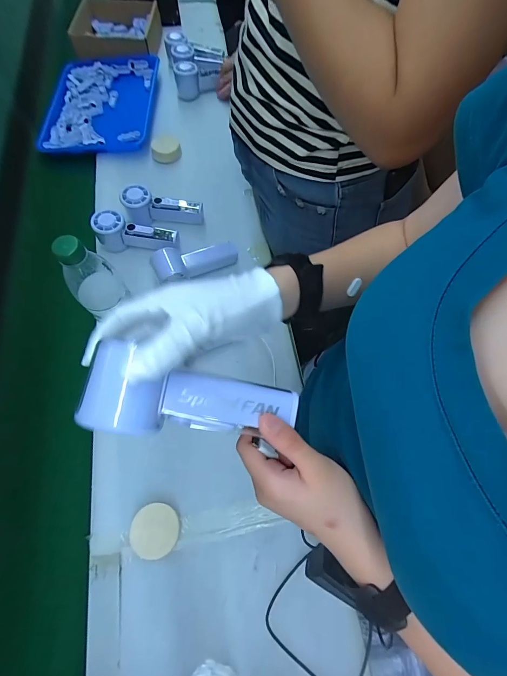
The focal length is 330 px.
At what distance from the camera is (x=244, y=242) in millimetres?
1046

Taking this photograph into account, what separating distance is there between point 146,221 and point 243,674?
28.45 inches

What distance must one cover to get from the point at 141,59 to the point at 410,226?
3.033ft

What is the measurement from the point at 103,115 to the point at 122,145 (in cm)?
12.9

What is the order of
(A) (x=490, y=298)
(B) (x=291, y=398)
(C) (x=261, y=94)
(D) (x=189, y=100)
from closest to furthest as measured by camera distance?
(A) (x=490, y=298)
(B) (x=291, y=398)
(C) (x=261, y=94)
(D) (x=189, y=100)

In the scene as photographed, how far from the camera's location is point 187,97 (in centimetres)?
83.6

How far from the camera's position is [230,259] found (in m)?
0.61

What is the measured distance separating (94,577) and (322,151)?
0.62 m

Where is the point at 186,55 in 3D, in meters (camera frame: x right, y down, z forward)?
(-0.171, -0.722, 0.839)

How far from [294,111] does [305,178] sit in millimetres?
79

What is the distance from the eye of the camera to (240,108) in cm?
45.8

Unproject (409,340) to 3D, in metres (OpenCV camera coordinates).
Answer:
(0.090, 0.001, 0.190)

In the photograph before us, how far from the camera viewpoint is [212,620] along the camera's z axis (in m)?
0.41

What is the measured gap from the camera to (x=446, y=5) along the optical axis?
24.9 centimetres

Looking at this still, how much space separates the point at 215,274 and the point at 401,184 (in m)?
0.33

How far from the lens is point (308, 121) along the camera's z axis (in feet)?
1.28

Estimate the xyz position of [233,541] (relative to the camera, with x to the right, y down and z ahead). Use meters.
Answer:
(-0.028, 0.279, 0.449)

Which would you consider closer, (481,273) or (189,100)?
(481,273)

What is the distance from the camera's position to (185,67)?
79.3cm

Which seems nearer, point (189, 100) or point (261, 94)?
point (261, 94)

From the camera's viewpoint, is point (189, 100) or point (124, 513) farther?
point (189, 100)

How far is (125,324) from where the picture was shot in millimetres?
247

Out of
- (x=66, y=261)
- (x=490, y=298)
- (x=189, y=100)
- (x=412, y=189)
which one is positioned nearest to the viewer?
(x=490, y=298)
